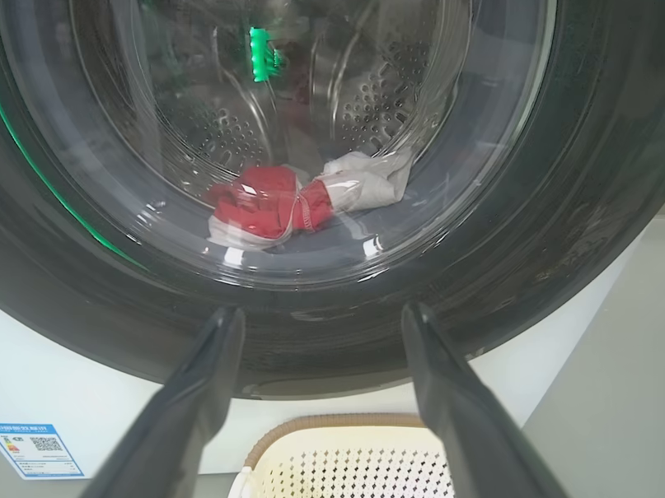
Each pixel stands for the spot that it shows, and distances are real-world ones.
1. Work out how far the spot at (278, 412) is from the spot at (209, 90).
30.8 centimetres
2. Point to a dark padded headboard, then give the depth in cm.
I can't spot any dark padded headboard.
